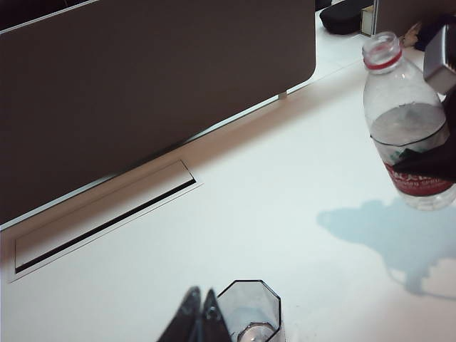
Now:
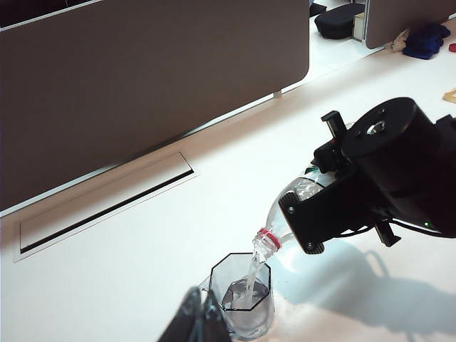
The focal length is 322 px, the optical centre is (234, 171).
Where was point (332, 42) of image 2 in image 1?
[339, 37]
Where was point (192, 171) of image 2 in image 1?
[194, 181]
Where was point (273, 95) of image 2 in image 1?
[278, 96]
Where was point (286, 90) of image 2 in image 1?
[291, 90]
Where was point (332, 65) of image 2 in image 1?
[340, 62]
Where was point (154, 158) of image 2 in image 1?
[155, 167]
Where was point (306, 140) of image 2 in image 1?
[314, 144]
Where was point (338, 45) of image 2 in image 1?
[345, 40]
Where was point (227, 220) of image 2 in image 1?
[232, 235]
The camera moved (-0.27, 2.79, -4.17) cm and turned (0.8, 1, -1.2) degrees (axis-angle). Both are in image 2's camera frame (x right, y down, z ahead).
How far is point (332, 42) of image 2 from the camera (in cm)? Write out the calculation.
Same point in image 1: (339, 37)
Lens distortion: small
Corrected for the turn = (339, 37) rotated by (-0.8, -1, 1.2) degrees = (335, 45)
Shift in x = 335 − 332 = 3 px, too small to triangulate
Depth by eye ≈ 112.4 cm
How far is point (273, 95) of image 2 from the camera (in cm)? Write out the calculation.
Same point in image 1: (278, 96)
Lens distortion: small
Corrected for the turn = (278, 96) rotated by (-0.8, -1, 1.2) degrees = (274, 102)
Shift in y = 102 − 95 = 7 px, too small to triangulate
Depth by eye ≈ 92.4 cm
